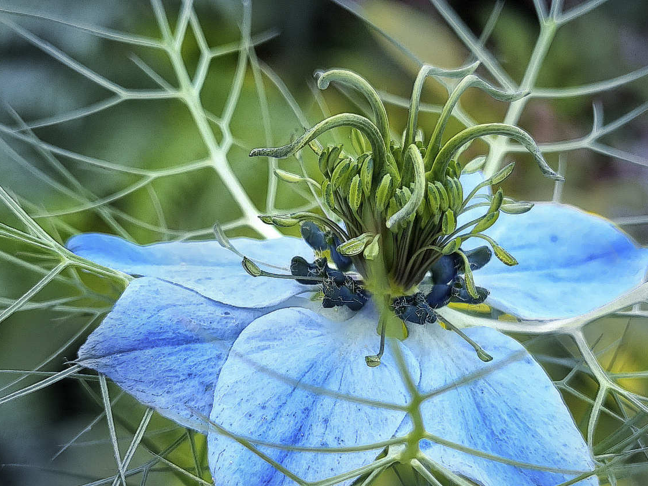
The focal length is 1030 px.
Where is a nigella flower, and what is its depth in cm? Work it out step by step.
Position in the image: (356, 303)
Edge pixels: (81, 361), (644, 277)
Size in pixels = sqrt((644 - 81)**2 + (361 - 277)**2) = 569 px
Physical size ~ 3.7 cm
Distance = focal length * physical size / size in pixels = 1030 * 3.7 / 569 = 6.7 cm
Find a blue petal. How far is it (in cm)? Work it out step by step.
Position in the image: (202, 264)
Edge pixels: (66, 247), (306, 286)
Size in pixels = sqrt((306 - 66)**2 + (286 - 247)**2) = 243 px
Physical size ~ 1.7 cm
Distance = focal length * physical size / size in pixels = 1030 * 1.7 / 243 = 7.2 cm
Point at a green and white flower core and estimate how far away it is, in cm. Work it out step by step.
Position in the image: (399, 208)
Edge pixels: (348, 308), (473, 66)
Size in pixels = sqrt((473 - 348)**2 + (308 - 66)**2) = 272 px
Physical size ~ 1.9 cm
Distance = focal length * physical size / size in pixels = 1030 * 1.9 / 272 = 7.2 cm
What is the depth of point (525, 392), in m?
0.067
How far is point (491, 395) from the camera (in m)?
0.066
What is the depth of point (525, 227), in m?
0.083
